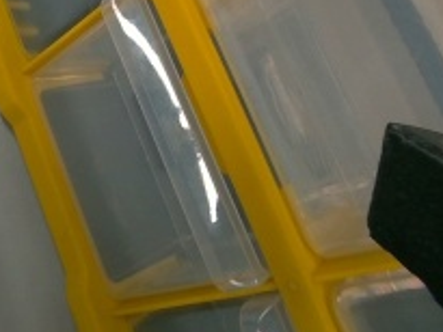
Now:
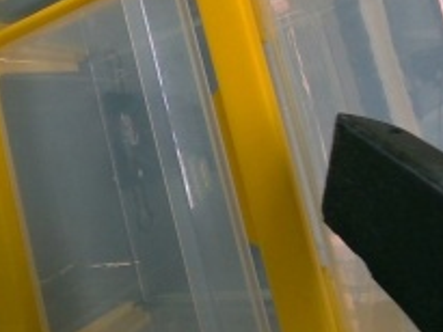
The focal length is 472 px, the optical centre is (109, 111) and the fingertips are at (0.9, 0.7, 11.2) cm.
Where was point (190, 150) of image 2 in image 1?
[174, 129]
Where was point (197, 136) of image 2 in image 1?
[176, 118]
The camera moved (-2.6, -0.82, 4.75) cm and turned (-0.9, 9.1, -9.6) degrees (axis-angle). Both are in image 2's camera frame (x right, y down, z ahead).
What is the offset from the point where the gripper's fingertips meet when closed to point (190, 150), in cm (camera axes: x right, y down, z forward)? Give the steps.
Match in image 1: (174, 129)
Lens distortion: small
With the camera's turn undone = (174, 129) rotated by (0.9, -9.1, 9.6) degrees = (96, 126)
Parallax in x = 96 - 190 = -94 px
Pixels from centre = 96 - 109 = -13 px
Depth = (focal length * move right - pixels from centre * move ahead) / parallax = (472 * (-2.6) - (-13) * 4.75) / (-94) = (-1227.2 - (-61.75)) / (-94) = -1165.45 / (-94) = 12.4 cm
Right of the camera = (x - centre x) * depth / focal length = (190 - 109) * 12.4 / 472 = 2.1 cm
Down from the camera = (y - centre y) * depth / focal length = (150 - 111) * 12.4 / 472 = 1.0 cm
From the fingertips = (right, down, depth) - fingertips = (2.1, 1.0, 12.4) - (0.9, 0.7, 11.2) = (1.2, 0.3, 1.2) cm
Between the fingers? maybe
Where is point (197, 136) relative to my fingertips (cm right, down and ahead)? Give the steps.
Match in image 1: (176, 118)
Lens distortion: small
With the camera's turn undone = (176, 118) rotated by (0.9, -9.1, 9.6) degrees = (99, 115)
Parallax in x = 99 - 197 = -98 px
Pixels from centre = 99 - 109 = -10 px
Depth = (focal length * move right - pixels from centre * move ahead) / parallax = (472 * (-2.6) - (-10) * 4.75) / (-98) = (-1227.2 - (-47.5)) / (-98) = -1179.7 / (-98) = 12.0 cm
Right of the camera = (x - centre x) * depth / focal length = (197 - 109) * 12.0 / 472 = 2.2 cm
Down from the camera = (y - centre y) * depth / focal length = (136 - 111) * 12.0 / 472 = 0.6 cm
From the fingertips = (right, down, depth) - fingertips = (2.2, 0.6, 12.0) - (0.9, 0.7, 11.2) = (1.3, -0.1, 0.8) cm
Between the fingers? maybe
